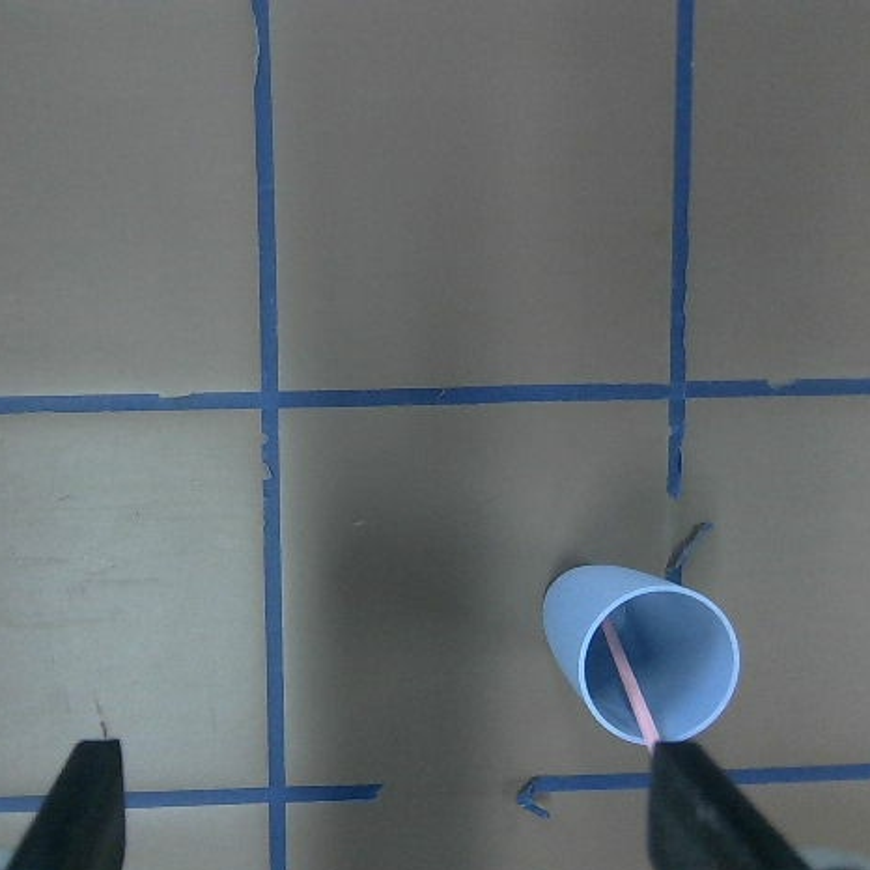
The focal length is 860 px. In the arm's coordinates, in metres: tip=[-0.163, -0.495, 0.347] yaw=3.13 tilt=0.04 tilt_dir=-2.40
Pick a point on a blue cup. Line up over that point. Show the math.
Blue cup: pixel (678, 639)
Spot straight below the gripper: (316, 501)
Error right in the picture ≈ 0.194 m
Error up in the picture ≈ -0.070 m
Picture right, in the arm's axes = (cos(yaw), sin(yaw)) = (cos(3.13), sin(3.13)) = (-1.000, 0.012)
Picture up, in the arm's axes = (-sin(yaw), cos(yaw)) = (-0.012, -1.000)
Move = error right × picture right + error up × picture up = 0.194 × (-1.000, 0.012) + (-0.070) × (-0.012, -1.000) = (-0.193, 0.072) m
Target = tip + move = (-0.163, -0.495) + (-0.193, 0.072) = (-0.356, -0.423) m
Length of the move = √((-0.193)² + 0.072²) = 0.206 m
Lined up before the move (within 0.02 m)? 0.206 ≥ 0.02, so no
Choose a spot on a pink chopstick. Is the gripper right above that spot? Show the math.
Pink chopstick: pixel (637, 701)
Spot straight below the gripper: (316, 501)
Error right in the picture ≈ 0.158 m
Error up in the picture ≈ -0.091 m
Picture right, in the arm's axes = (cos(yaw), sin(yaw)) = (cos(3.13), sin(3.13)) = (-1.000, 0.012)
Picture up, in the arm's axes = (-sin(yaw), cos(yaw)) = (-0.012, -1.000)
Move = error right × picture right + error up × picture up = 0.158 × (-1.000, 0.012) + (-0.091) × (-0.012, -1.000) = (-0.157, 0.093) m
Target = tip + move = (-0.163, -0.495) + (-0.157, 0.093) = (-0.320, -0.402) m
Length of the move = √((-0.157)² + 0.093²) = 0.182 m
Lined up (within 0.02 m)? 0.182 ≥ 0.02, so no
